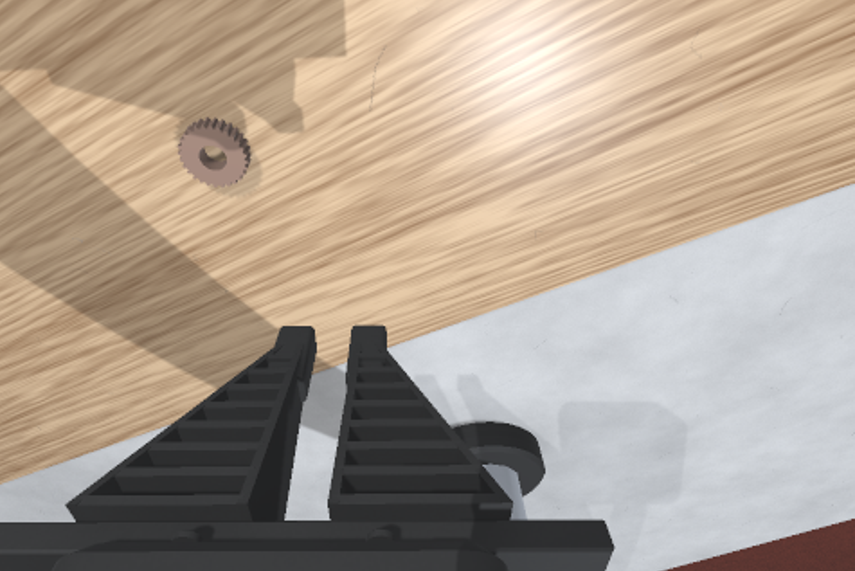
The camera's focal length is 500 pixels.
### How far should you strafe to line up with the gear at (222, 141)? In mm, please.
Roughly 51 millimeters to the left for the gear at (222, 141).

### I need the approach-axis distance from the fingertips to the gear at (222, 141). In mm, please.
The gear at (222, 141) is 78 millimeters ahead.

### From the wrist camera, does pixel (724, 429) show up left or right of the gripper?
For pixel (724, 429), it's right.

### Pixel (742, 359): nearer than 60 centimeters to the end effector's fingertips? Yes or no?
yes

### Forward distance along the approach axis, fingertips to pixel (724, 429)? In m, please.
Estimated 0.133 meters.

